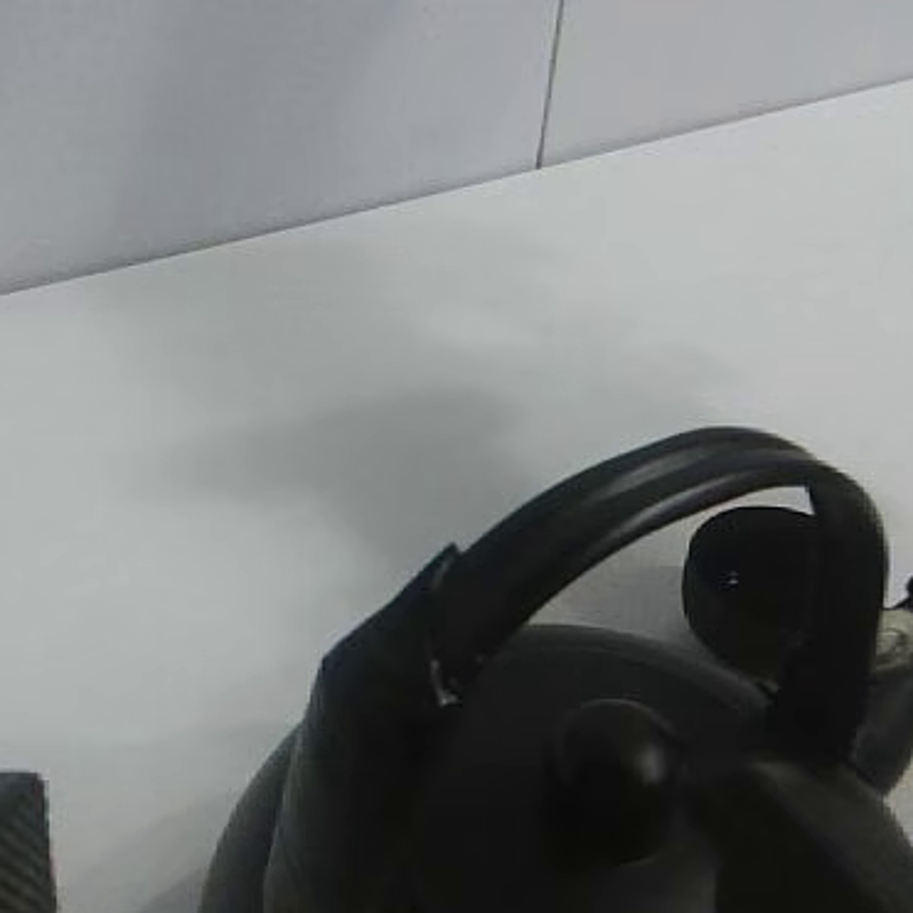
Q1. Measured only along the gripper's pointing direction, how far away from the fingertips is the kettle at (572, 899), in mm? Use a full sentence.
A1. Projected onto the approach axis, the distance from the fingertips to the kettle at (572, 899) comes to 51mm.

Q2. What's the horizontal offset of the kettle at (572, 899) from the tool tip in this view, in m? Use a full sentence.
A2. The lateral move that lines the hand up with the kettle at (572, 899) is 0.030m to the right.

